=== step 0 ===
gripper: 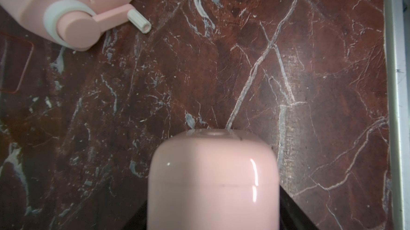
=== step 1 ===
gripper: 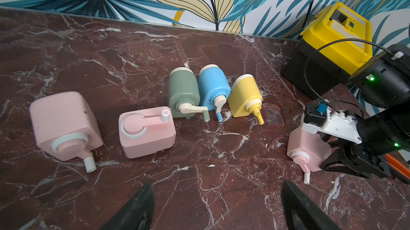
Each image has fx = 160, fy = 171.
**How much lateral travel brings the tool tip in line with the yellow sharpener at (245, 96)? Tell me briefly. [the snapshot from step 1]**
Probably 57 mm right.

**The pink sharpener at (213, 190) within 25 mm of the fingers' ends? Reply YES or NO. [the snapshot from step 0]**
NO

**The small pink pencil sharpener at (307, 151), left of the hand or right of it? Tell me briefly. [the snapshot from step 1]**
Right, I think.

